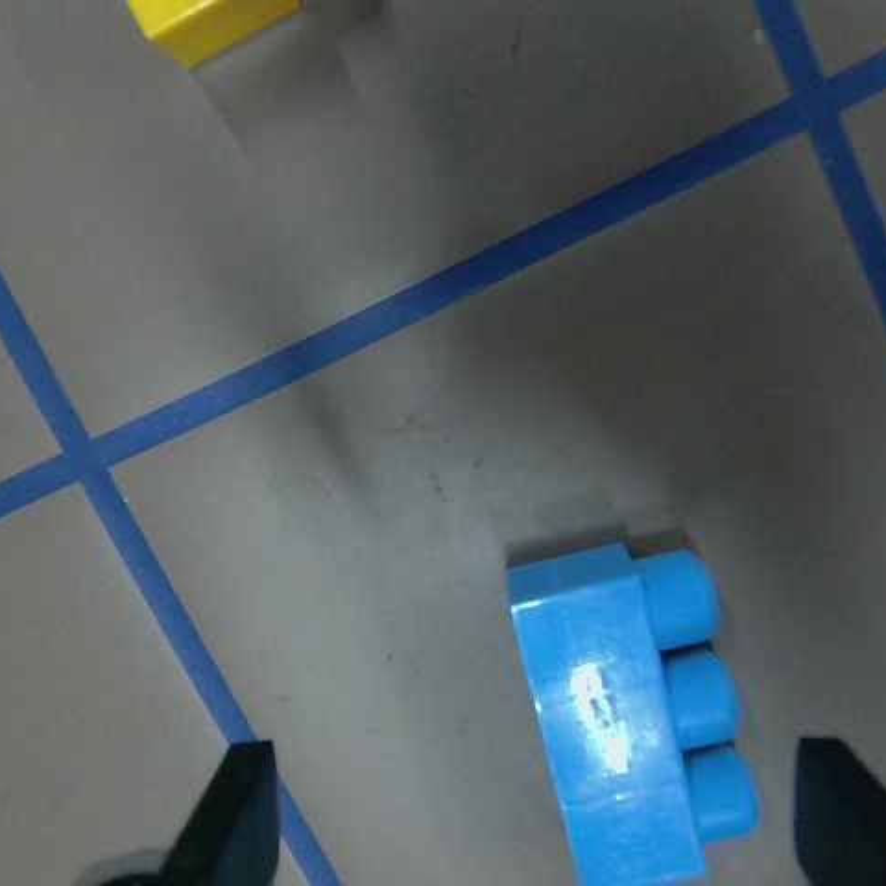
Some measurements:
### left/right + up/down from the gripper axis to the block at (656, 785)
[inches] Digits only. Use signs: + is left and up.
(-1.5, -1.9)

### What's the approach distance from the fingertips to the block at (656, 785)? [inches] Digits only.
3.1

